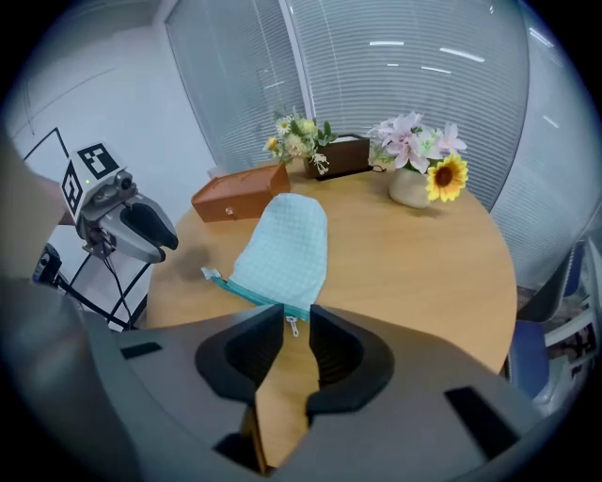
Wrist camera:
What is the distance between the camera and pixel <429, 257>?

189 millimeters.

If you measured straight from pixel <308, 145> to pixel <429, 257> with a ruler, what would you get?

approx 346 millimeters

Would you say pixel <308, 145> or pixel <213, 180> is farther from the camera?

Pixel <213, 180> sits farther back.

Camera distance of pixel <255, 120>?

Looks like 781 millimeters.

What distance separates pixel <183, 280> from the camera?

Roughly 245 millimeters from the viewpoint.

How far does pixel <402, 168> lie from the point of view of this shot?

245 millimeters from the camera.

